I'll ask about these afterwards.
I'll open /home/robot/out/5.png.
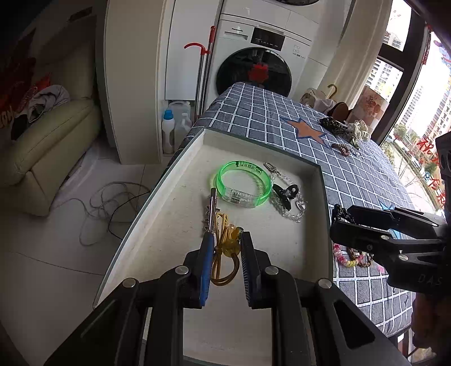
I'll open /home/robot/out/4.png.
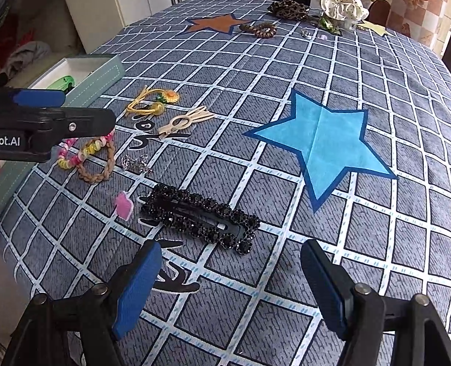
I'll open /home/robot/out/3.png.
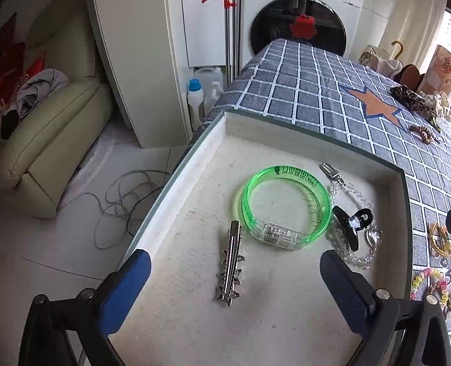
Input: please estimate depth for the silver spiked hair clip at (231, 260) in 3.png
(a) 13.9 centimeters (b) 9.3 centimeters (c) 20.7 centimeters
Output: a
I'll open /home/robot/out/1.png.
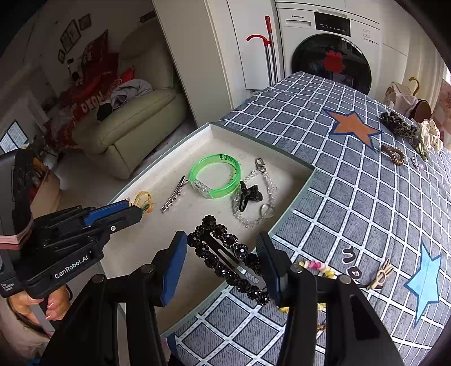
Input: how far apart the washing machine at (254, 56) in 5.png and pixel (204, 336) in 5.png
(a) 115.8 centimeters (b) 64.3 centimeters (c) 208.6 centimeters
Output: a
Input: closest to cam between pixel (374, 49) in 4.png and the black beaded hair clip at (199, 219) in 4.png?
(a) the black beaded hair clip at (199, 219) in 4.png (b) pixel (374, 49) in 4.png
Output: a
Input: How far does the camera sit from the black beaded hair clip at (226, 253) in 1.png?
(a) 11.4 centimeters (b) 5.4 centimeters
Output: a
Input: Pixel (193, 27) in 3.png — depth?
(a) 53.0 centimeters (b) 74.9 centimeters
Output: b
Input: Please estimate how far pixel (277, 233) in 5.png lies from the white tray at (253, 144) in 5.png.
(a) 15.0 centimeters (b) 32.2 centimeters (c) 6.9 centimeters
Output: a
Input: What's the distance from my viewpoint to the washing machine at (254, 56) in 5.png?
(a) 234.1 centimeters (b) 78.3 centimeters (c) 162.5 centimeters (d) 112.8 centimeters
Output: b
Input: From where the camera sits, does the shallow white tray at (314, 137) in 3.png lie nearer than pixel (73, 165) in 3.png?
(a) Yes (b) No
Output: a
